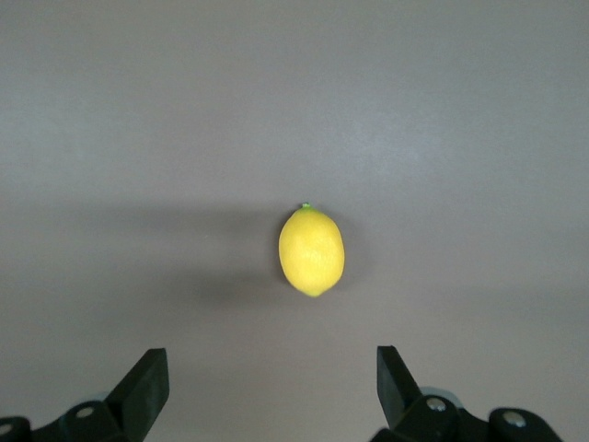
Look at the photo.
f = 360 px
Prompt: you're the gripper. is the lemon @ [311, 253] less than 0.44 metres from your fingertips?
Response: yes

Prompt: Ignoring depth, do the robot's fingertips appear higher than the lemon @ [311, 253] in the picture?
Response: no

